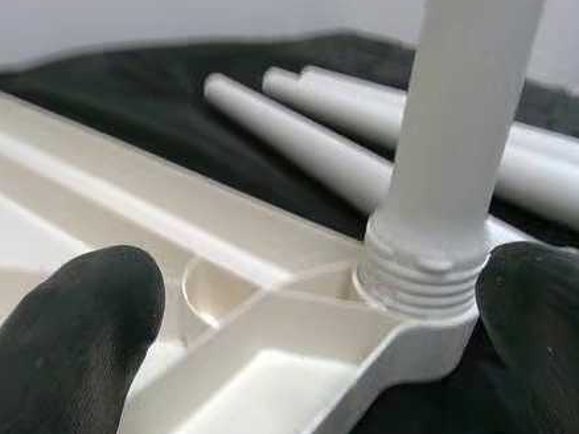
In the actual world, point (138, 269) is how far from point (374, 226)? A rough figure will do.
Roughly 0.13 m.

Tell me the distance between the camera and point (46, 372). A rough figure will do.
Roughly 0.06 m.

Which object has the greater depth, point (308, 138) or point (374, 226)?
Point (308, 138).

What is the depth value of the socket at (427, 346)? A rough figure will do.
Roughly 0.20 m.

